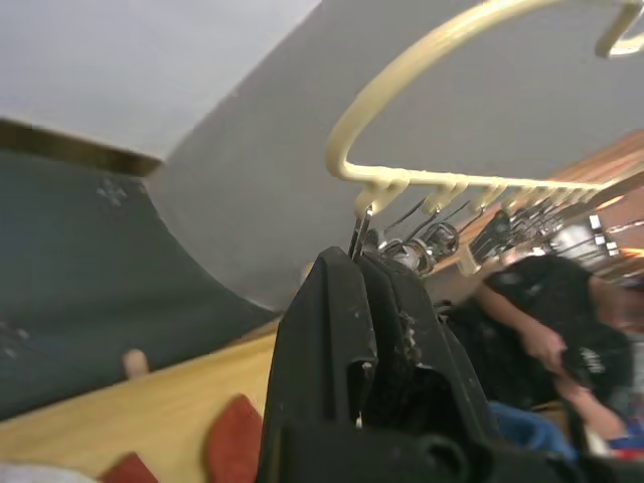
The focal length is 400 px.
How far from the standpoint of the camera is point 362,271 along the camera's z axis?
87mm

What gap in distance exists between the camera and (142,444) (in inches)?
10.80

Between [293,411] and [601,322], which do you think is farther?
[601,322]

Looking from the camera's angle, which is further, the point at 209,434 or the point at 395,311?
the point at 209,434

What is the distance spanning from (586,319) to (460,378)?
107.8cm

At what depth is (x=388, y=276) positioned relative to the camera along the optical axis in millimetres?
80

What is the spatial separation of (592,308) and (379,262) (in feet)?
3.537

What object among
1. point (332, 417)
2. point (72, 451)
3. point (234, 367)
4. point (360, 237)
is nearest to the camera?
point (332, 417)

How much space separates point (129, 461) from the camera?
0.262m

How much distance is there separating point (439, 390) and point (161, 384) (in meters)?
0.300

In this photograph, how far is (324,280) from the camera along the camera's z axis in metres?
0.077

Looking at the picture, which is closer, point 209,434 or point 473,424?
point 473,424

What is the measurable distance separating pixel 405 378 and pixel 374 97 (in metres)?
0.054

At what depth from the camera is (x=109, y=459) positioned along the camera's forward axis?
25.4cm

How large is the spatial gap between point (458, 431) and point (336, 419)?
0.062ft

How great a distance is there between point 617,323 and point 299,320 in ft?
3.687

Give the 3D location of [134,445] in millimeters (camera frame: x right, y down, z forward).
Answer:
(-129, 141, 270)

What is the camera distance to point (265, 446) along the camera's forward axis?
0.061m

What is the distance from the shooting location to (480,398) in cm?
6.4

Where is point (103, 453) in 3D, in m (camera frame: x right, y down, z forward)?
(-0.141, 0.137, 0.253)

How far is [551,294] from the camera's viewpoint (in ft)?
3.114

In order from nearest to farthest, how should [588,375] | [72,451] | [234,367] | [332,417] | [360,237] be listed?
1. [332,417]
2. [360,237]
3. [72,451]
4. [234,367]
5. [588,375]

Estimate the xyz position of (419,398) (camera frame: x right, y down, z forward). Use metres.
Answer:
(0.016, 0.026, 0.065)
